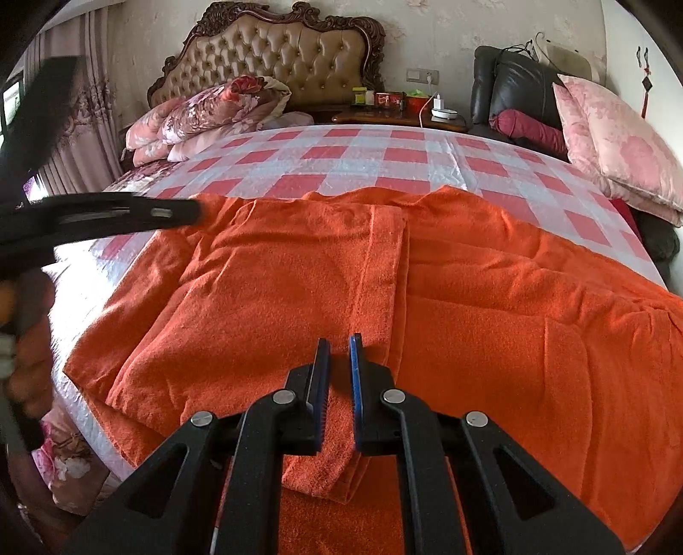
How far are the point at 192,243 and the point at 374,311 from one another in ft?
0.549

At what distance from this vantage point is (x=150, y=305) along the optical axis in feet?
0.534

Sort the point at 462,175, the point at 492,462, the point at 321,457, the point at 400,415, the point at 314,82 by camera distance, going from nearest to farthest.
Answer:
the point at 492,462
the point at 400,415
the point at 321,457
the point at 462,175
the point at 314,82

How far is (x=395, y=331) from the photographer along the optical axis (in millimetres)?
130

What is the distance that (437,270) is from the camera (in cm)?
15.5

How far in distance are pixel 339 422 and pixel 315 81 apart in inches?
63.59

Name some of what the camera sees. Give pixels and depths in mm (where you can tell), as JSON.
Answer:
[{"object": "orange pants", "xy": [491, 320], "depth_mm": 128}, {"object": "waistband strip", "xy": [384, 265], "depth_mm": 158}, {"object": "black chair", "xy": [512, 94], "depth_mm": 695}, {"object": "nightstand", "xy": [401, 113], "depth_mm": 998}, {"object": "tufted headboard", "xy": [278, 51]}]

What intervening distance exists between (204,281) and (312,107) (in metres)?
1.519

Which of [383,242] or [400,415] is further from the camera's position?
[383,242]

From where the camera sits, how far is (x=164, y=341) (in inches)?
5.22

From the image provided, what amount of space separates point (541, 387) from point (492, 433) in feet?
0.236

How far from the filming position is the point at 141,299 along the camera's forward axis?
6.49 inches

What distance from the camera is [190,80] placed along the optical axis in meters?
1.294

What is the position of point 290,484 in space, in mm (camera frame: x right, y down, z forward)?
(-22, 84, 86)

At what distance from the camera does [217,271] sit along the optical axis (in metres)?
0.169

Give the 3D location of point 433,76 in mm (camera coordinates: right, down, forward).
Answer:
(473, -1095, 1016)

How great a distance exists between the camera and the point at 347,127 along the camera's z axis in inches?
17.28

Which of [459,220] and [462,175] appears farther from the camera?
[462,175]
